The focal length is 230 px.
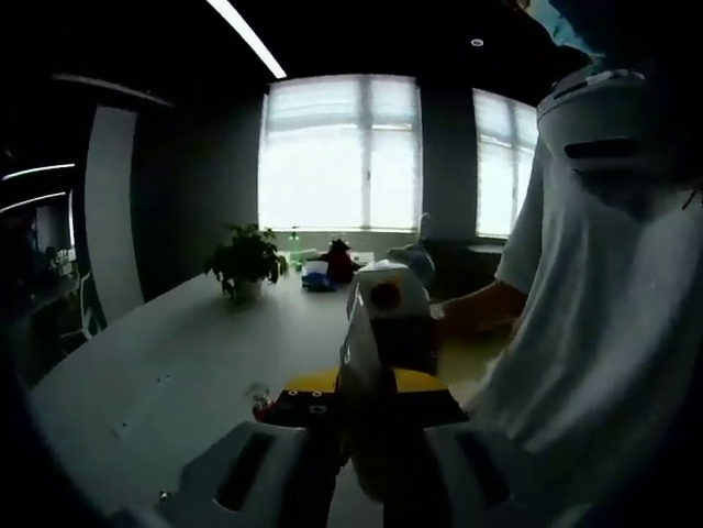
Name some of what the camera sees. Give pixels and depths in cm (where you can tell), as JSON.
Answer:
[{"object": "white T-shirt", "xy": [615, 330]}, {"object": "potted plant", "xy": [246, 264], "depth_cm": 94.8}, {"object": "long white table", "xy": [187, 363], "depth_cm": 52.3}]

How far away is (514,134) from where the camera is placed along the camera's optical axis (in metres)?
2.088

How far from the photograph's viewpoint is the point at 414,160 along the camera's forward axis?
7.535ft

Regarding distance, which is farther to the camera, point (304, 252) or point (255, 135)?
point (255, 135)

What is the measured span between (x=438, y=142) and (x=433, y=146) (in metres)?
0.089

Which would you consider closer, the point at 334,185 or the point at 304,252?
the point at 304,252

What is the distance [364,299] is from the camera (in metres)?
0.208

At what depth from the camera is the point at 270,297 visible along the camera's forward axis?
1059 mm

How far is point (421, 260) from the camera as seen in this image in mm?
227

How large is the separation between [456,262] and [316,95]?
238.5 centimetres

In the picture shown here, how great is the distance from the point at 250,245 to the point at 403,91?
2.386 meters

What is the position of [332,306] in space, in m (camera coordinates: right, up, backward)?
(-0.106, -0.181, -0.994)

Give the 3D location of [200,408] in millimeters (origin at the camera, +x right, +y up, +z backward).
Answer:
(-371, -342, -380)

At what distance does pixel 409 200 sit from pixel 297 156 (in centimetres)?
133.1

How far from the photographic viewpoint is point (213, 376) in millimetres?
499

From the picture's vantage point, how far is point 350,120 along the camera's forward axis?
220.8 centimetres

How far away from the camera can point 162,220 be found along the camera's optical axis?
119.2 centimetres

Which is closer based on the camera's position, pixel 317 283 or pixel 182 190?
pixel 317 283
